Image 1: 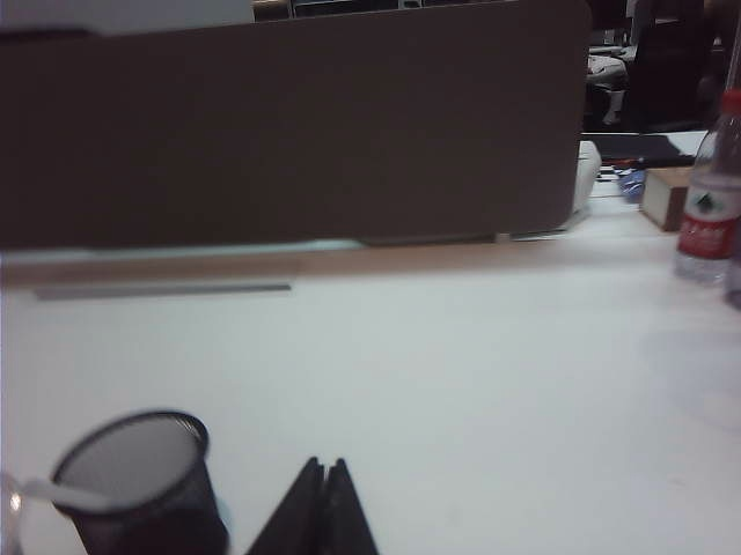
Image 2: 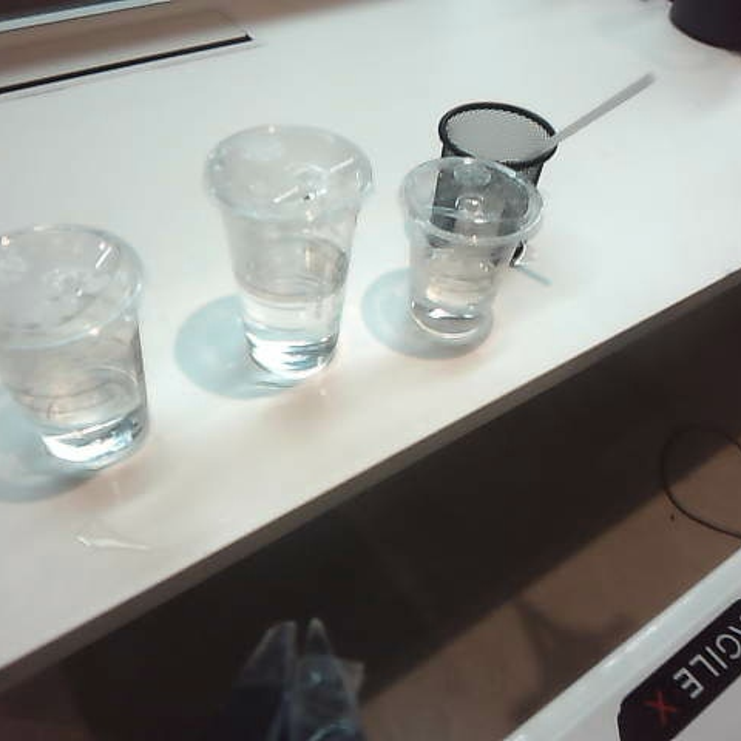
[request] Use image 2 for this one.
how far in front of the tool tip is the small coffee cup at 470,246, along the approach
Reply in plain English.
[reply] Along where the gripper points, the separation between its tips and the small coffee cup at 470,246 is 35.6 centimeters.
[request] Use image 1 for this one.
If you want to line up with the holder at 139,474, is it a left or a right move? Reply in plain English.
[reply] To line up with the holder at 139,474, the gripper must shift left.
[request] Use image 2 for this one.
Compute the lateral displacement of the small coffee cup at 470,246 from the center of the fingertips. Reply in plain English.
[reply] Compared with the fingertips, the small coffee cup at 470,246 sits off to the side by 6.9 centimeters right.
